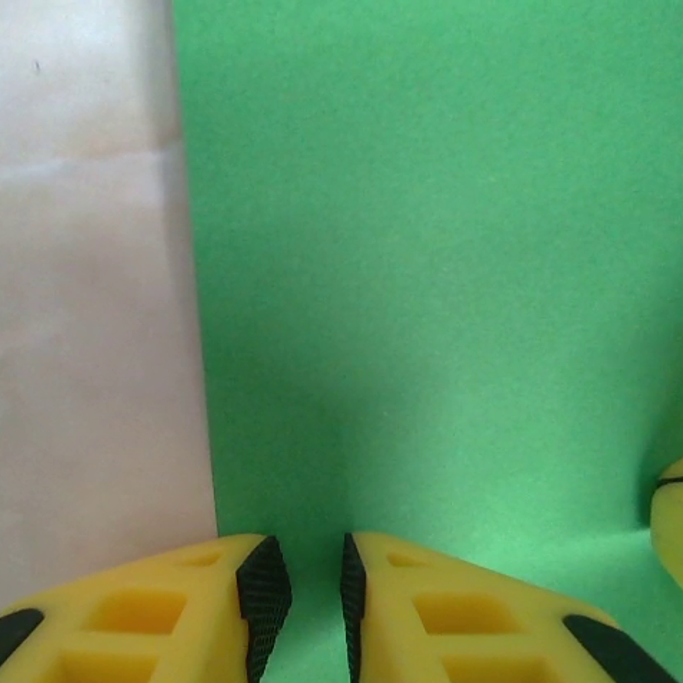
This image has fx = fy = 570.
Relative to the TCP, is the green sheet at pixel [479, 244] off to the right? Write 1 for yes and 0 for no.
1
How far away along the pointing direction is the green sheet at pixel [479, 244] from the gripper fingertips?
roughly 9 mm
